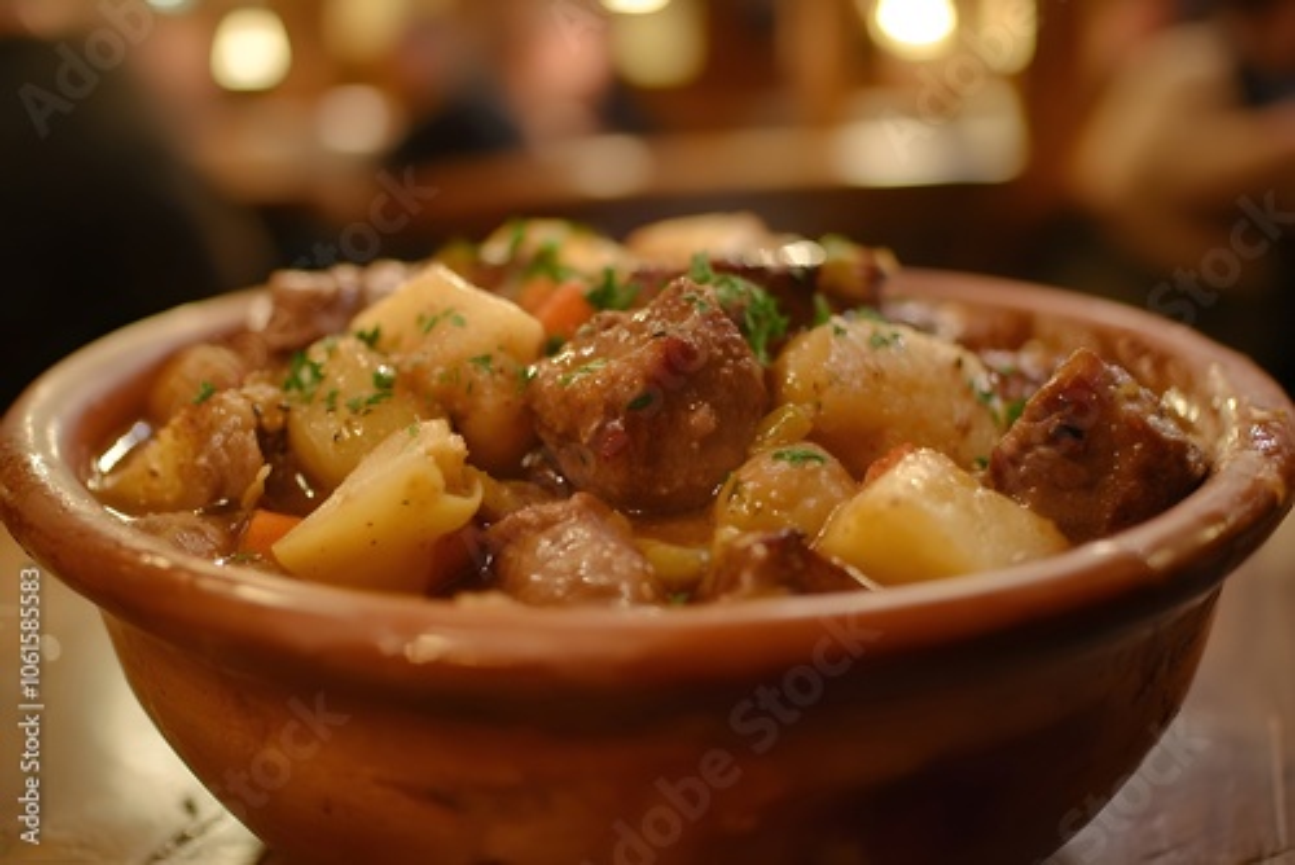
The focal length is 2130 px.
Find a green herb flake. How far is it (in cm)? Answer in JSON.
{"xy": [744, 304], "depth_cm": 37.1}
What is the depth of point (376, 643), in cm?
28.1
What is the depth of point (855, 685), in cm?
28.2
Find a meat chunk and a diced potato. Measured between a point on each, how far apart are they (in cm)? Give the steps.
Meat chunk: at (651, 402), depth ≈ 33.9 cm
Diced potato: at (933, 524), depth ≈ 31.5 cm
Difference in the image plane ≈ 4.6 cm
Depth difference = 33.9 − 31.5 = 2.4 cm
Straight-line distance = √(difference in the image plane² + depth difference²) = √(4.6² + 2.4²) = 5.2 cm
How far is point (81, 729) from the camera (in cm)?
38.7
